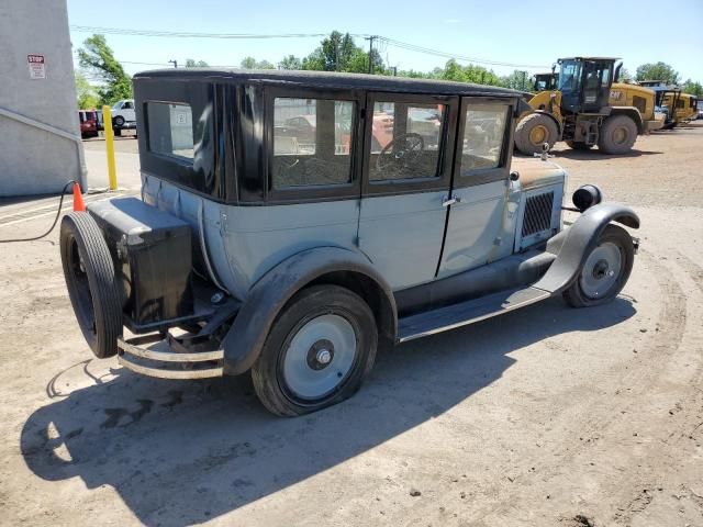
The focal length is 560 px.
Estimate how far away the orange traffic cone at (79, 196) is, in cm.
692.0
